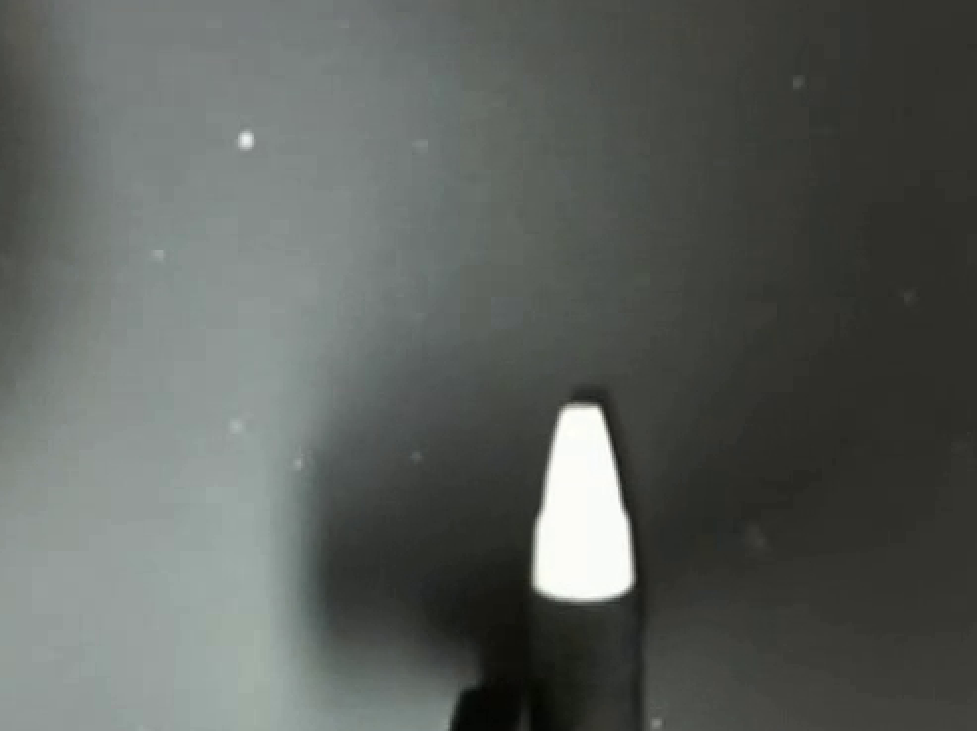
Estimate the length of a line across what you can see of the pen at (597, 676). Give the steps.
Physical size ~ 1.2 cm
Endpoints: (532, 676), (641, 676)
Size in the image = 641 - 532 = 109 px
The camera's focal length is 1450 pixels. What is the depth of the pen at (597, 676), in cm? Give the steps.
Depth = focal length * physical size / size in the image = 1450 * 1.2 / 109 = 16.0 cm
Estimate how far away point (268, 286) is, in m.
0.15
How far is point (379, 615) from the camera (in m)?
0.16
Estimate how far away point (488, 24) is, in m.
0.14
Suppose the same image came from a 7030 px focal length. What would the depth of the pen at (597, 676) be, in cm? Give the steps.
Depth = focal length * physical size / size in the image = 7030 * 1.2 / 109 = 77.4 cm
